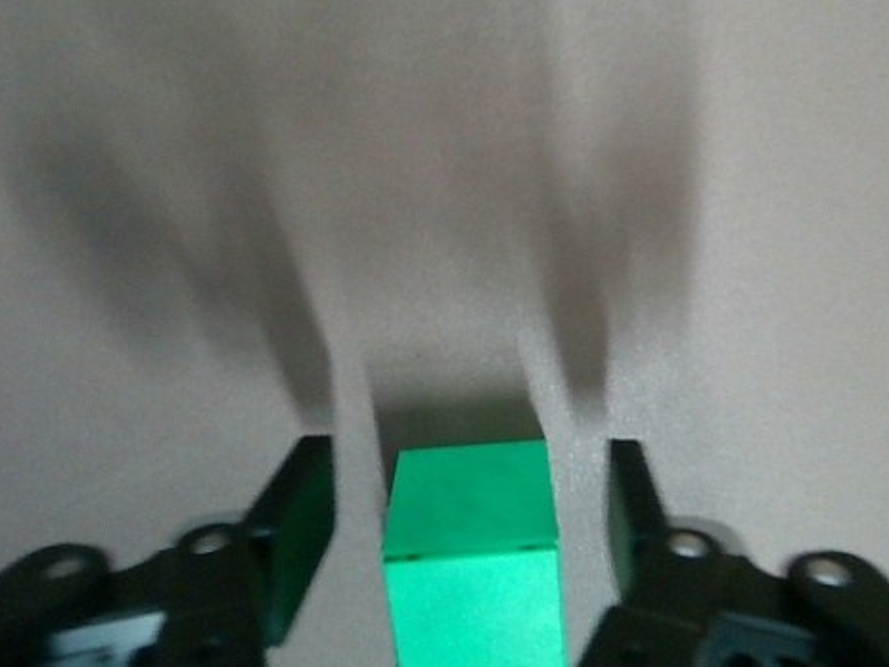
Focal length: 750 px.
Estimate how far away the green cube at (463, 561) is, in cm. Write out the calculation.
Actual span ~ 3.2 cm
Edge pixels: (383, 567), (561, 555)
Apparent span = sqrt((561 - 383)**2 + (567 - 555)**2) = 178 px
Distance from the camera = focal length * actual span / apparent span = 750 * 3.2 / 178 = 13.5 cm
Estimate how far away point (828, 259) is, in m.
0.16
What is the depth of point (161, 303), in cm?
15.9
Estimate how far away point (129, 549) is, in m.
0.18
